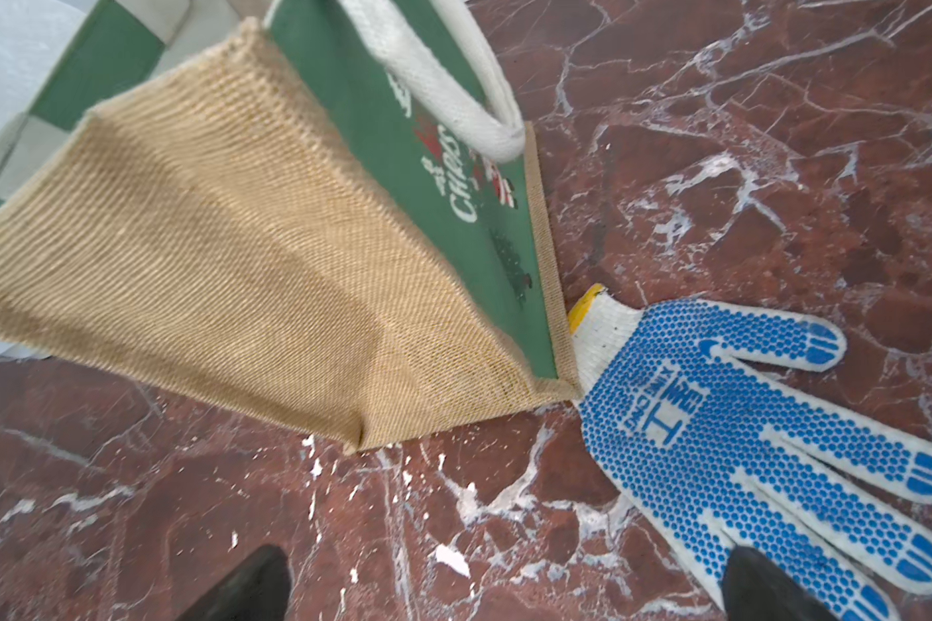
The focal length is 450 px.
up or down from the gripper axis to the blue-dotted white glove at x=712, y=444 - Down.
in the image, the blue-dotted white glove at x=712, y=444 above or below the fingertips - Above.
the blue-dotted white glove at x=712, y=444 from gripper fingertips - 7.9 inches.
